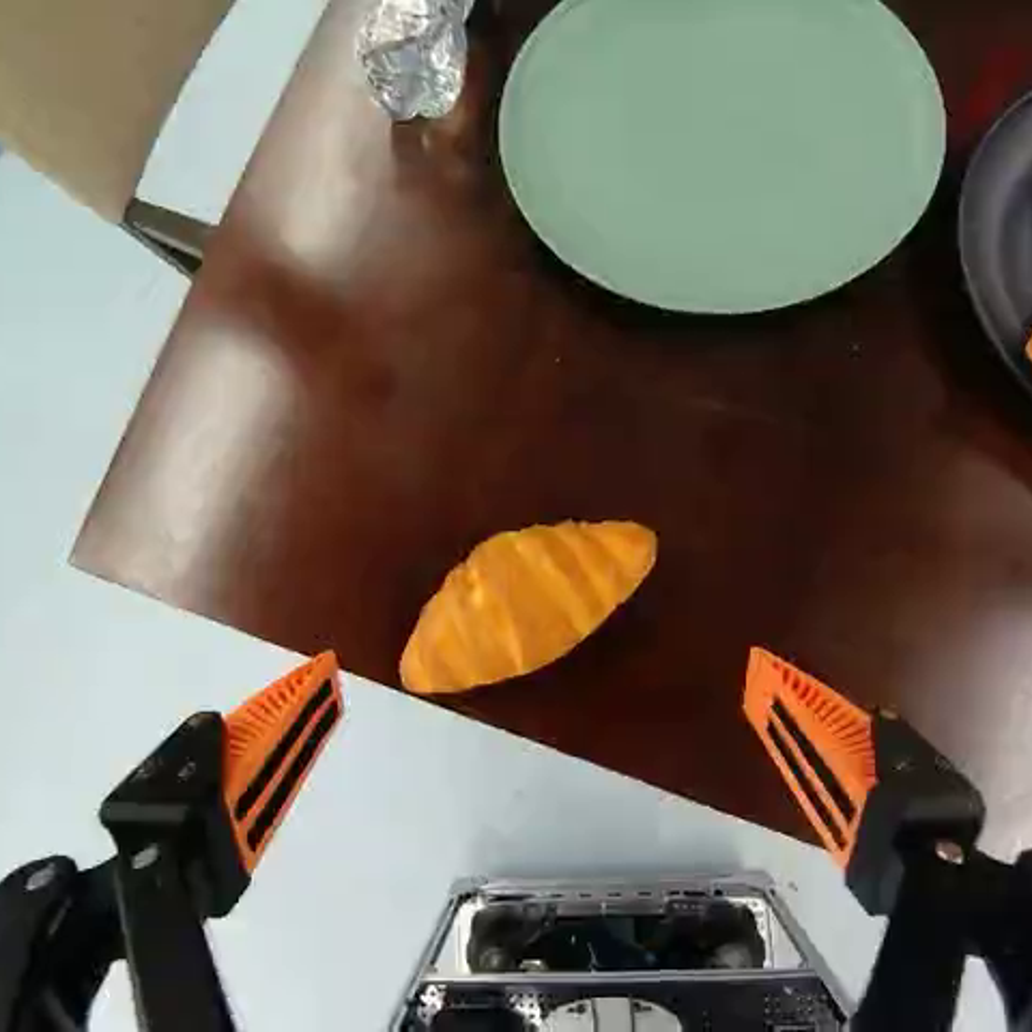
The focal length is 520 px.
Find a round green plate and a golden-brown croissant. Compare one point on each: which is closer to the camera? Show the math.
Round green plate: at (721, 151), depth ≈ 30.9 cm
Golden-brown croissant: at (527, 605), depth ≈ 23.7 cm
Compare the depths: 23.7 < 30.9
Closer: golden-brown croissant
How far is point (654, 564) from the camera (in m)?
0.279
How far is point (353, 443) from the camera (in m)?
0.303
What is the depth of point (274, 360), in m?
0.315
